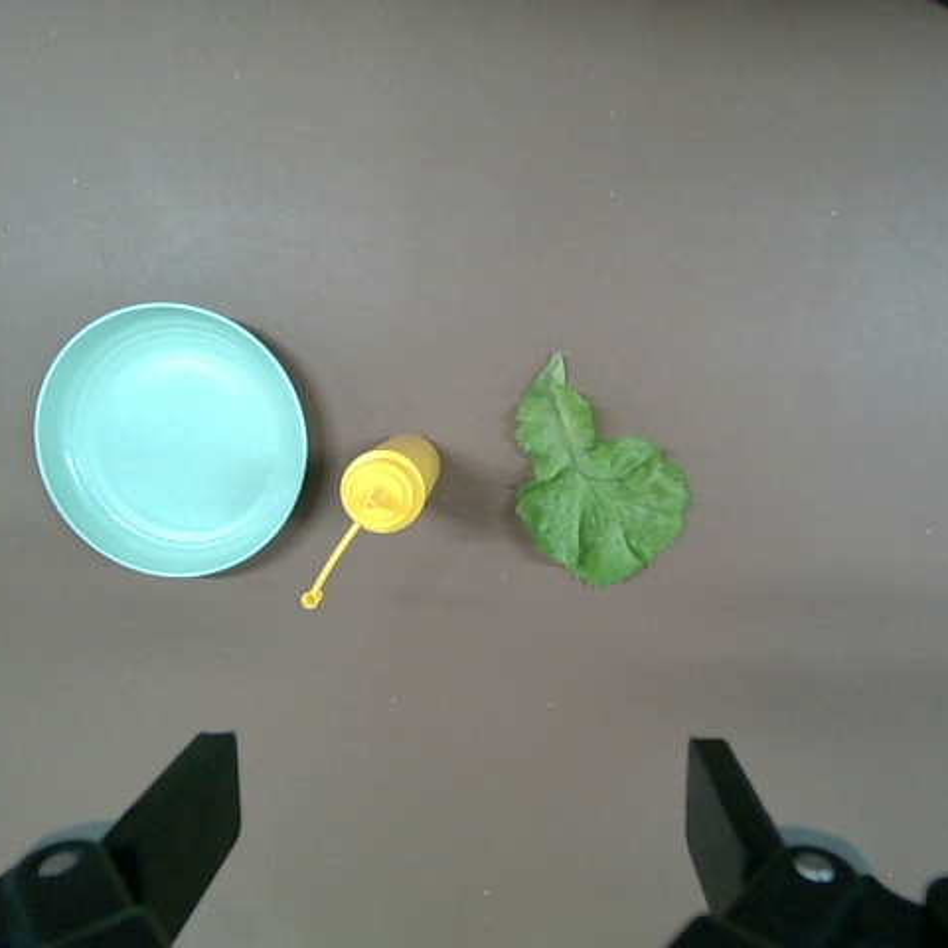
Which edge of the image, right or left, should be trimmed inward to remove the leaf while keeping the yellow squeeze bottle at (386, 484)?
Right.

Which direction, left or right as seen by the camera, moves the leaf horizontally farther from the yellow squeeze bottle at (386, 484)?
Right.

